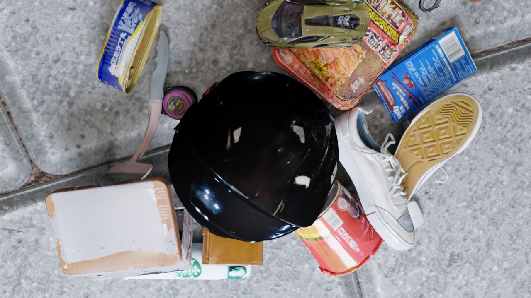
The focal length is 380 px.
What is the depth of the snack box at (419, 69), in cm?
64.2
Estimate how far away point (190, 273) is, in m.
0.65
